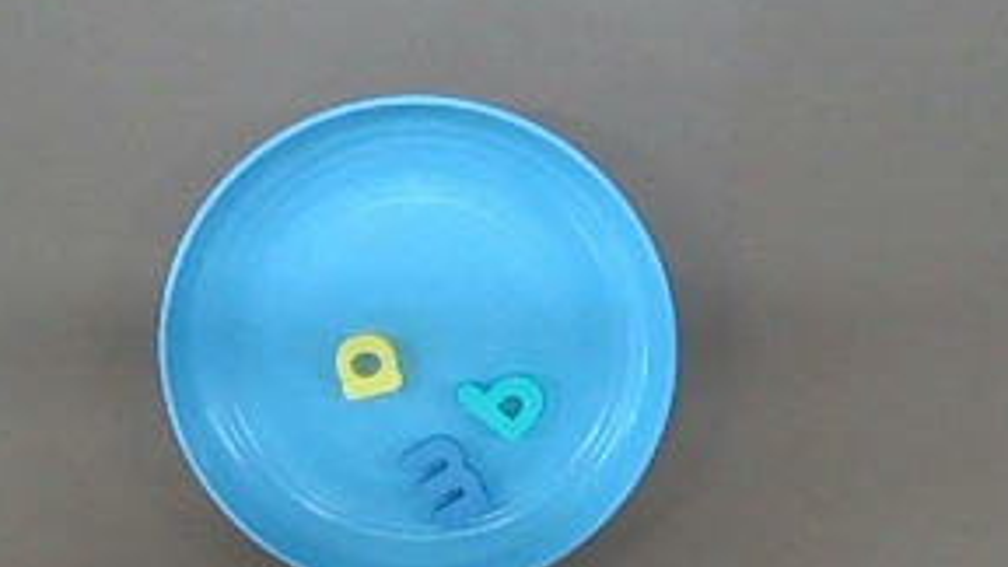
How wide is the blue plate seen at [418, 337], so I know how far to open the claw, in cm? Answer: 19.6 centimetres.
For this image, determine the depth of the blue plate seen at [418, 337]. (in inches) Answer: 21.1 inches.
